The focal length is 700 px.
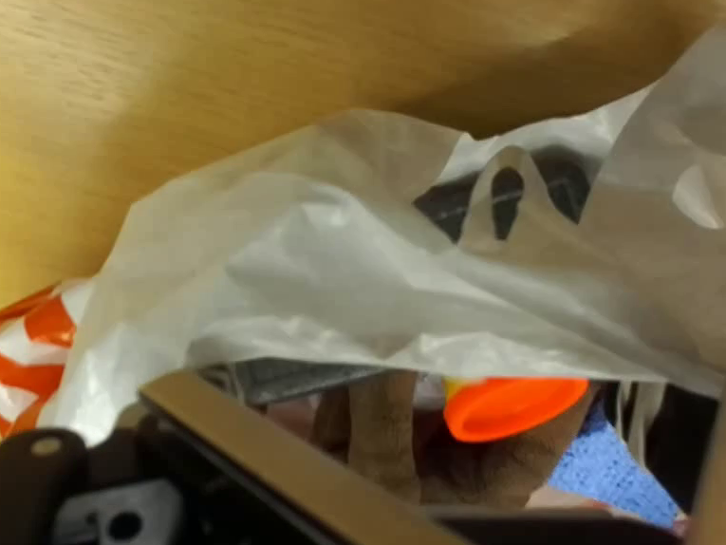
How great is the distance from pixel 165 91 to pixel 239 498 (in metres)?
0.195

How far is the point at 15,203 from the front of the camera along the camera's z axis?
0.306m

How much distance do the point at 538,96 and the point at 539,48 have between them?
0.058 feet

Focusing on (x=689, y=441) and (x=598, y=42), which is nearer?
(x=689, y=441)

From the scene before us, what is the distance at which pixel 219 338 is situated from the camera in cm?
13.9

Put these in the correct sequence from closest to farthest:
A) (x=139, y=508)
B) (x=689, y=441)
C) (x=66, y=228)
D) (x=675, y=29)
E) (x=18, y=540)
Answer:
(x=18, y=540), (x=139, y=508), (x=689, y=441), (x=675, y=29), (x=66, y=228)

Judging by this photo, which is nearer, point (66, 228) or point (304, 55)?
point (304, 55)

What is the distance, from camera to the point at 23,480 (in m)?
0.090

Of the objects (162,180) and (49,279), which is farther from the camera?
(49,279)

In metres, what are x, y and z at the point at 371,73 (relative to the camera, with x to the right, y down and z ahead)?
(0.003, -0.067, 0.236)

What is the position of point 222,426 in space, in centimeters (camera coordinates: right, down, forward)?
(-2.2, 2.4, 10.7)

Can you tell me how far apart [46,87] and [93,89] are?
0.75 inches

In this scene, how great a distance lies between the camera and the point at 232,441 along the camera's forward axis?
99mm

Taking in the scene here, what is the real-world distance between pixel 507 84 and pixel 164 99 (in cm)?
12.2

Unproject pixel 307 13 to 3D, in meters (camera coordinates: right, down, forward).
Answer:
(-0.018, -0.083, 0.221)

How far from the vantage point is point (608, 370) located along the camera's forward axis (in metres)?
0.132

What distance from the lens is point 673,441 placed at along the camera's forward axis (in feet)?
0.475

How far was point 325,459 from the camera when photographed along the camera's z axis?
95 millimetres

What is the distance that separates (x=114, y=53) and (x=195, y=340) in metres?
0.146

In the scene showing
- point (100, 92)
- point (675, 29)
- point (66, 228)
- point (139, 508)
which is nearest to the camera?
point (139, 508)

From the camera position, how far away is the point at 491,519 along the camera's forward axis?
96 millimetres

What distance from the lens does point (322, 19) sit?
8.77 inches

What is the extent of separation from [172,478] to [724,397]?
3.55 inches
